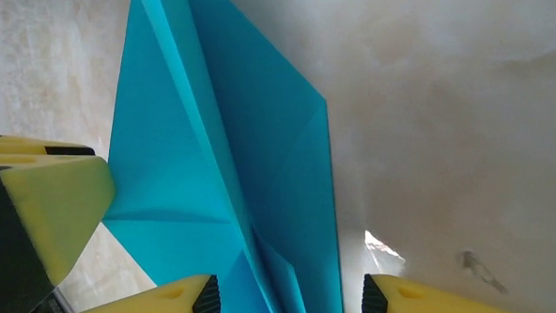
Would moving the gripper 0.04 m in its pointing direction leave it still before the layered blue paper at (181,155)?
yes
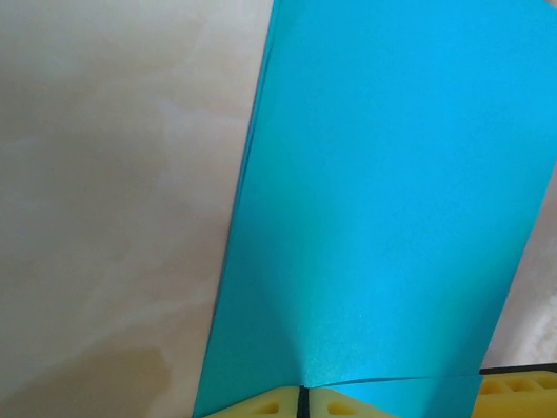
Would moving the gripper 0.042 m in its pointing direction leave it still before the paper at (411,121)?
no
